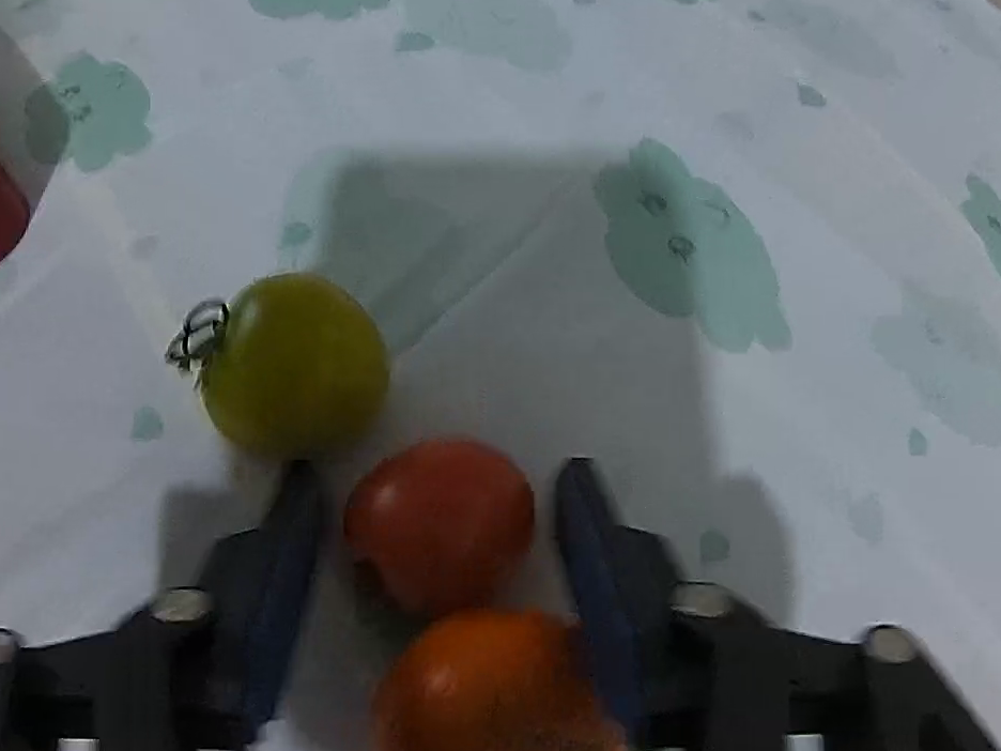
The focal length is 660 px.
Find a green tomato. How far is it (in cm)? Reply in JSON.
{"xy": [293, 363], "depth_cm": 11.3}
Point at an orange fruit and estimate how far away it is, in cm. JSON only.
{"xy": [495, 740], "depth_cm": 8.1}
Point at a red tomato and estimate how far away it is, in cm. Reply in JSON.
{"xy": [442, 518], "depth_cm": 10.3}
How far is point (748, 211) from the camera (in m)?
0.168
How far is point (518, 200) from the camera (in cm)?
16.8
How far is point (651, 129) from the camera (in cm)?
18.2
